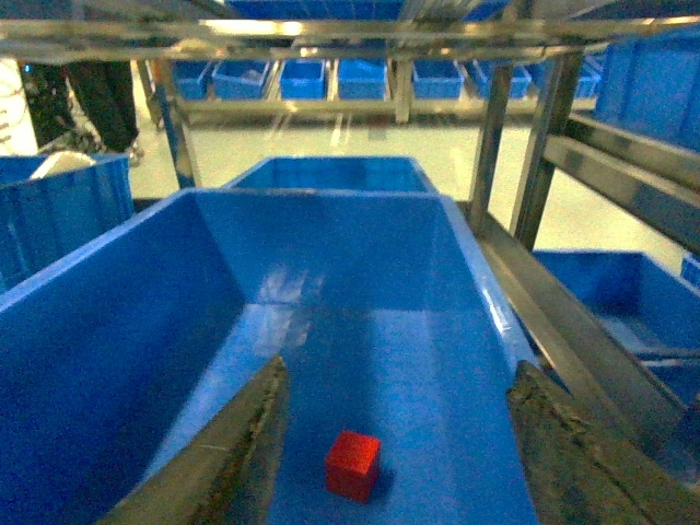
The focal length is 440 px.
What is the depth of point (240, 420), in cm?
7.6
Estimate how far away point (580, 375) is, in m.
0.529
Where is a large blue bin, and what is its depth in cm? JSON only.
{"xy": [328, 273], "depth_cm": 61.0}
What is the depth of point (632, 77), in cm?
80.7
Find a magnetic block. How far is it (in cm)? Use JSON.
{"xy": [352, 465], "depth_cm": 33.1}
